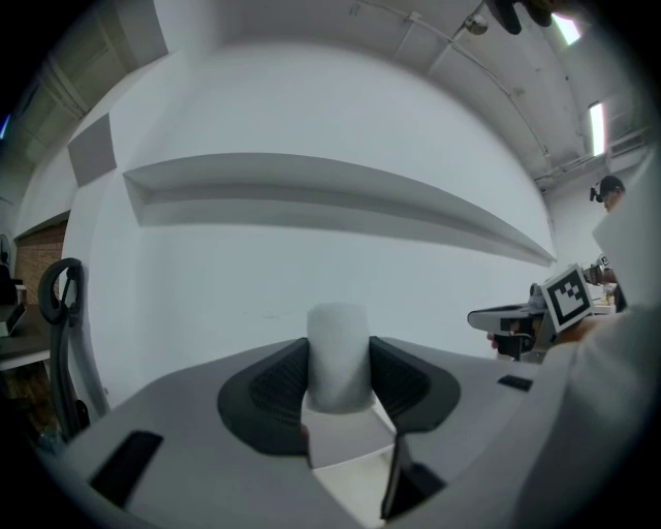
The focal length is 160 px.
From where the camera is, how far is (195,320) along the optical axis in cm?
38.4

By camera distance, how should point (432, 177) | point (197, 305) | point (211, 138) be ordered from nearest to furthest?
point (211, 138), point (197, 305), point (432, 177)

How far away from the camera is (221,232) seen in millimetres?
437

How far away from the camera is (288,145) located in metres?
0.35

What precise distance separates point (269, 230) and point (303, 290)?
0.724 ft

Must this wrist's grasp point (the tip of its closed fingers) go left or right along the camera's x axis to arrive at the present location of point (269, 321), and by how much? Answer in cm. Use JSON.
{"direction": "left", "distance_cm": 20.2}

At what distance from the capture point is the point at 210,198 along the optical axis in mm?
436

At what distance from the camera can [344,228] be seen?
1.747 ft

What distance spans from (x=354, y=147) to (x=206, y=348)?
0.78m

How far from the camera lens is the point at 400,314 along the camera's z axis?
541mm

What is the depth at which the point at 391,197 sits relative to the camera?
0.56 metres

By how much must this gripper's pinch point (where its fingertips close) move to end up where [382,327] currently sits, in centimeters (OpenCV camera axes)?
(17.0, 17.2, 40.9)

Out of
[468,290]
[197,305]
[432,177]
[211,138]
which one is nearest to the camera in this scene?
[211,138]

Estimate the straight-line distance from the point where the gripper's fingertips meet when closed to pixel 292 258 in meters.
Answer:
0.40

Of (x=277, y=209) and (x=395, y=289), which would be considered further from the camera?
(x=395, y=289)

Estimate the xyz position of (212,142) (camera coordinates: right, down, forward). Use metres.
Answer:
(-0.338, -0.343, 0.304)

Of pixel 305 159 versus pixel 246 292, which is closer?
pixel 305 159

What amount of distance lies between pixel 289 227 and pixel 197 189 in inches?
15.17

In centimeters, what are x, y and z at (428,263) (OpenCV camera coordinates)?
(40.3, 0.0, 60.0)

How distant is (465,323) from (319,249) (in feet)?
2.65

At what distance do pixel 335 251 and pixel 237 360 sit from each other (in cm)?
46.7

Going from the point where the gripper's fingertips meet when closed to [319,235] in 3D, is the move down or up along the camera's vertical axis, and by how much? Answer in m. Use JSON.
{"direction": "up", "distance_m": 0.150}

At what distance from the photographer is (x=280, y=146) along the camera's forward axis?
0.35 metres

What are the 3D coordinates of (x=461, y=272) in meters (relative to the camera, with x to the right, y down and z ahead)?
(0.641, 0.041, 0.649)

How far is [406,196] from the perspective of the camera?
21.39 inches

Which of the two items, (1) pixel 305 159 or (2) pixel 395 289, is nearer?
(1) pixel 305 159

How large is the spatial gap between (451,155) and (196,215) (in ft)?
3.53
